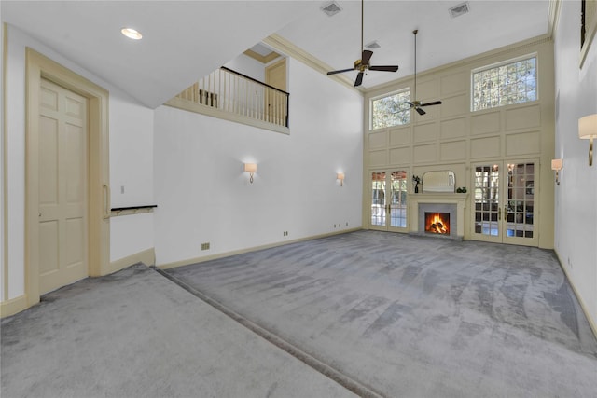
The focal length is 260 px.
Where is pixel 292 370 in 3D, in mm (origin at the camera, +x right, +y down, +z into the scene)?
(-39, 1105, 1706)

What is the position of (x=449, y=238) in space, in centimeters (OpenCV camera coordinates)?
(416, 108, 732)

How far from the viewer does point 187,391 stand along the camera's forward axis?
1506 millimetres

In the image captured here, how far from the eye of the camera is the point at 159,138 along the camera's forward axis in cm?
432

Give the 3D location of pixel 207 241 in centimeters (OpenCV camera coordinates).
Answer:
(-168, 79, 491)

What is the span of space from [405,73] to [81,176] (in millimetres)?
8409

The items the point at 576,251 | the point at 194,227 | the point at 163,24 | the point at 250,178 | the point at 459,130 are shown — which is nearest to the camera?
the point at 163,24

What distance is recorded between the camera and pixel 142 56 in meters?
2.64

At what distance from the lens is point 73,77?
300cm

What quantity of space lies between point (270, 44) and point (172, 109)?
309 cm

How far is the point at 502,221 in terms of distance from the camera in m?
6.78

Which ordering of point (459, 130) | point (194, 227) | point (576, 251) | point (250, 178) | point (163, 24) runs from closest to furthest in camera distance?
point (163, 24) → point (576, 251) → point (194, 227) → point (250, 178) → point (459, 130)

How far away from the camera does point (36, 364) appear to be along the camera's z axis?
1706mm

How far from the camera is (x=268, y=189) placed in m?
6.03

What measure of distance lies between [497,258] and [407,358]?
437 centimetres

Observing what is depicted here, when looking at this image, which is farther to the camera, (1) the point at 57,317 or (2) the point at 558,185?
(2) the point at 558,185

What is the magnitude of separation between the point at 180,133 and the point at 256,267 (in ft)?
8.66

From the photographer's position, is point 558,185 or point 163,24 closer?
point 163,24

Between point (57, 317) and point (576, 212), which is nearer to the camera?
point (57, 317)

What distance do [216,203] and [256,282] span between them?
81.1 inches

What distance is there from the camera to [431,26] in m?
5.86

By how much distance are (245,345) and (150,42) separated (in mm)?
2689

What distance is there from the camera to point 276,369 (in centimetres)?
171
